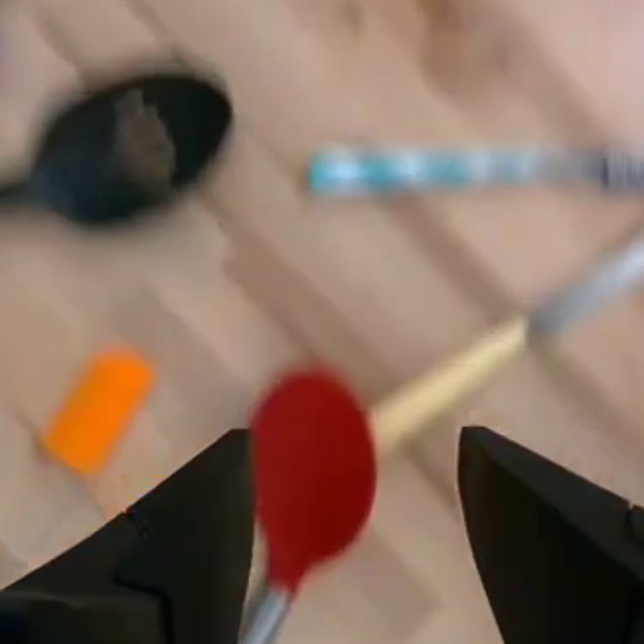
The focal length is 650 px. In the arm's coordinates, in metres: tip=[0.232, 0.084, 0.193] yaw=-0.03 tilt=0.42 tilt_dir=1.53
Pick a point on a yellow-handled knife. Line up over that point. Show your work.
Yellow-handled knife: pixel (520, 340)
Spot straight below the gripper: (329, 414)
Error right in the image ≈ 0.096 m
Error up in the image ≈ 0.036 m
Image right, in the arm's axes = (cos(yaw), sin(yaw)) = (cos(-0.03), sin(-0.03)) = (1.000, -0.030)
Image up, in the arm's axes = (-sin(yaw), cos(yaw)) = (0.030, 1.000)
Move = error right * image right + error up * image up = 0.096 * (1.000, -0.030) + 0.036 * (0.030, 1.000) = (0.097, 0.033) m
Goal = tip + move = (0.232, 0.084) + (0.097, 0.033) = (0.329, 0.117) m
Length of the move = sqrt(0.097^2 + 0.033^2) = 0.102 m
Lined up before moving (within 0.02 m)? 0.102 >= 0.02, so no
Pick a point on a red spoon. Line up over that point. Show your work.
Red spoon: pixel (311, 475)
Spot straight below the gripper: (329, 414)
Error right in the image ≈ -0.009 m
Error up in the image ≈ -0.029 m
Image right, in the arm's axes = (cos(yaw), sin(yaw)) = (cos(-0.03), sin(-0.03)) = (1.000, -0.030)
Image up, in the arm's axes = (-sin(yaw), cos(yaw)) = (0.030, 1.000)
Move = error right * image right + error up * image up = -0.009 * (1.000, -0.030) + (-0.029) * (0.030, 1.000) = (-0.010, -0.029) m
Goal = tip + move = (0.232, 0.084) + (-0.010, -0.029) = (0.222, 0.055) m
Length of the move = sqrt((-0.010)^2 + (-0.029)^2) = 0.031 m
Lined up before moving (within 0.02 m)? 0.031 >= 0.02, so no
